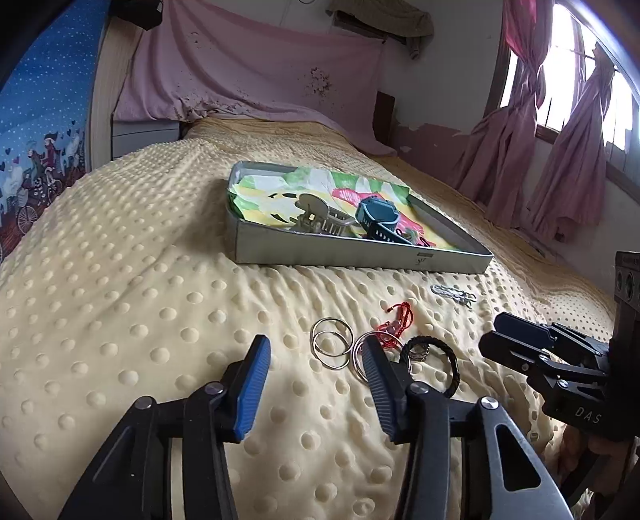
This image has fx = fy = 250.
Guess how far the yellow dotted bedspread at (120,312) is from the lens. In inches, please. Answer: Somewhere near 4.4 in.
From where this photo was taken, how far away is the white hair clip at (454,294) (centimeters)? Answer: About 23.5 cm.
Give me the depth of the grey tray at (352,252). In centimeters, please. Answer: The grey tray at (352,252) sits about 21.0 cm away.
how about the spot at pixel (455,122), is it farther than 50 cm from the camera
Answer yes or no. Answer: Yes
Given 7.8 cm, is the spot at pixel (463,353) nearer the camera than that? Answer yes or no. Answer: No
